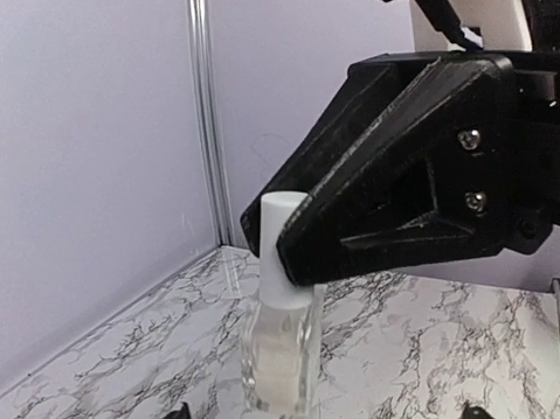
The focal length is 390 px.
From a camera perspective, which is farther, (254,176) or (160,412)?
(254,176)

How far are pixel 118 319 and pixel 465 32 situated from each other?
686 mm

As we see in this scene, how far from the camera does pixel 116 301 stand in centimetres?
68.9

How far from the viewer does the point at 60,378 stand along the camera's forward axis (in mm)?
499

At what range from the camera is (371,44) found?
2.103 ft

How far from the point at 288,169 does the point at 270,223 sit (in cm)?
1.9

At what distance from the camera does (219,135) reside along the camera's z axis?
2.876ft

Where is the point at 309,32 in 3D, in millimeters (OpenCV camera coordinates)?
(49, -334, 691)

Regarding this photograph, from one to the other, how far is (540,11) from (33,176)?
0.653 meters

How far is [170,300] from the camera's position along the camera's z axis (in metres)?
0.691

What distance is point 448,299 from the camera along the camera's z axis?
0.590 m

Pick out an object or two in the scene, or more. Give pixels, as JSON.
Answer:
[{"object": "clear bottle", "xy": [281, 349]}]

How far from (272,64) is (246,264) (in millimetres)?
405

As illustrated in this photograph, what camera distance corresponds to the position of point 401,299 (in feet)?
2.009

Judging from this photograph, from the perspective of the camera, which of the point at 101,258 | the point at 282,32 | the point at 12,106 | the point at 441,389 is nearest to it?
the point at 441,389

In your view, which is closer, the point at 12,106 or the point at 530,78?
the point at 530,78

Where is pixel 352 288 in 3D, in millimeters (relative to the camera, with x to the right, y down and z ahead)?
(125, 137, 665)

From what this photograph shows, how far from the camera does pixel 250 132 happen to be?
83.4 centimetres
